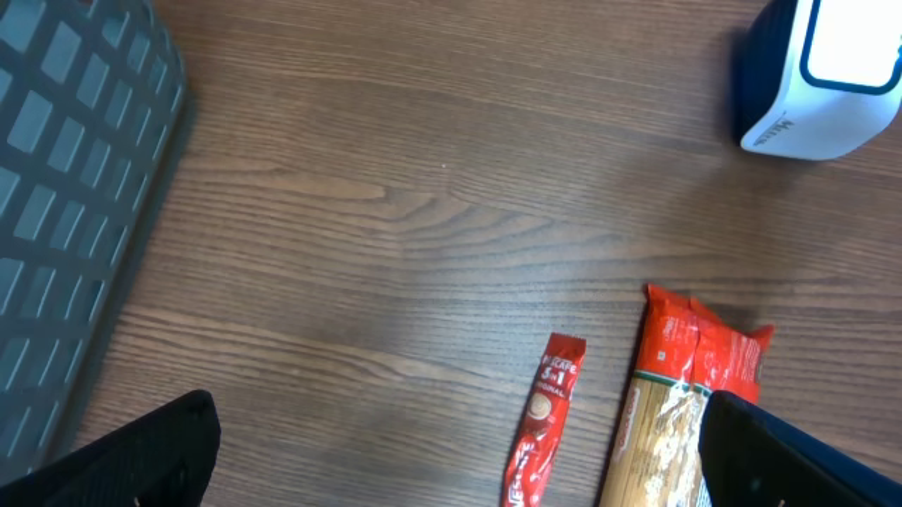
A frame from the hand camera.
The end effector points straight at the long orange package near (x=527, y=473) after shifting 50 millimeters to the right and 194 millimeters down.
Moving straight along its axis, the tool tip reaches the level of the long orange package near (x=527, y=473) after 139 millimeters.
